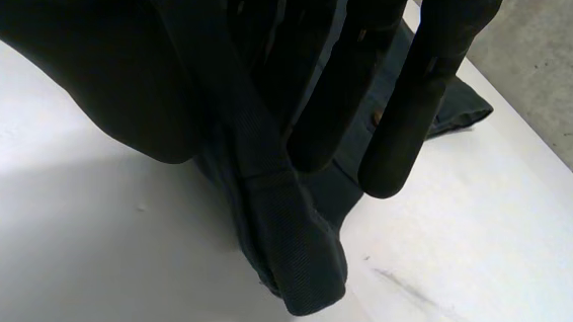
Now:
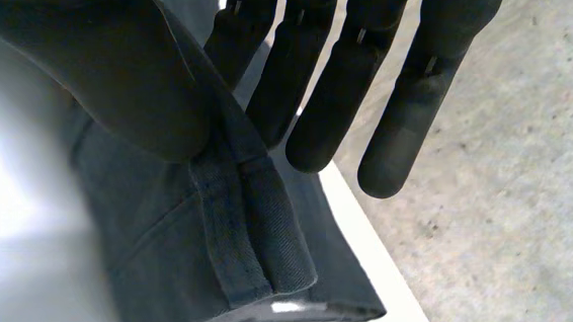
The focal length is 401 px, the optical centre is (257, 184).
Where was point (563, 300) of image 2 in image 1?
out of view
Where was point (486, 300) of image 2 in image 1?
out of view
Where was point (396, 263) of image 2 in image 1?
[561, 157]
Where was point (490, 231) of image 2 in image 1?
out of view
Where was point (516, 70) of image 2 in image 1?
out of view
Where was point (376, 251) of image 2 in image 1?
[539, 146]
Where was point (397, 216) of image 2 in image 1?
[557, 107]
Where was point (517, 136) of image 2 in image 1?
out of view
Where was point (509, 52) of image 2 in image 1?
out of view
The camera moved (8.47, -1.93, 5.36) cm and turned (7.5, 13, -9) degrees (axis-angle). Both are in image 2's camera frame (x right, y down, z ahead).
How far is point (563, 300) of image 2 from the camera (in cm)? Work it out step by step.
Match in image 1: out of view, so can't triangulate
Depth ≈ 47.9 cm
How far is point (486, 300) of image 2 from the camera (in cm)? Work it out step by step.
Match in image 1: out of view, so can't triangulate
Depth ≈ 52.4 cm
